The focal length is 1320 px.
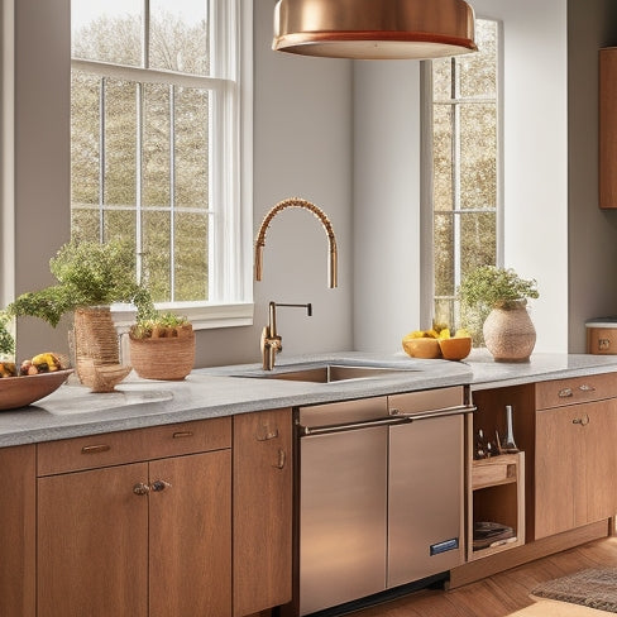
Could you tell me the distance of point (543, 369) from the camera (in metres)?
5.08

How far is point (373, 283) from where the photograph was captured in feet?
23.6

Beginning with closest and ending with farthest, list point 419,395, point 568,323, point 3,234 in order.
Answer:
1. point 419,395
2. point 3,234
3. point 568,323

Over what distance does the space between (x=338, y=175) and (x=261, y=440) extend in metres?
3.40

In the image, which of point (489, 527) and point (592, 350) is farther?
point (592, 350)

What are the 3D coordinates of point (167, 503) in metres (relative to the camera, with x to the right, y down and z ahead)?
(-0.40, 0.55, 3.73)

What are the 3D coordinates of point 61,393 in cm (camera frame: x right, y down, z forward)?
(-75, 26, 406)

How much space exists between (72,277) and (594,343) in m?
3.65

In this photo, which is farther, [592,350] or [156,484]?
[592,350]

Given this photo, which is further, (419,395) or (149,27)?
(149,27)

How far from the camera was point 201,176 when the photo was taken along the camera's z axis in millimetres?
6709

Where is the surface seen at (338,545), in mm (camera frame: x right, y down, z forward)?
(96, 767, 4273)

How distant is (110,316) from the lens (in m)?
4.10

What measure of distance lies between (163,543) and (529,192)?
370cm

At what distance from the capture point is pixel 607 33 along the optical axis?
708 cm

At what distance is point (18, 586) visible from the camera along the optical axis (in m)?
3.33

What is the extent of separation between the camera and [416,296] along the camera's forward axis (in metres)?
7.00

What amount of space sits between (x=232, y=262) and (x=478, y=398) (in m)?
2.03

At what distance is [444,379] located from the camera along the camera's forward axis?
4651 mm

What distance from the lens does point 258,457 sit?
4.01m

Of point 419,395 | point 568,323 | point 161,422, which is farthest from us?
point 568,323

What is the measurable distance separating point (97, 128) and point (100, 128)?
0.05 ft

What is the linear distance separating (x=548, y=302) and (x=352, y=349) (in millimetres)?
1190
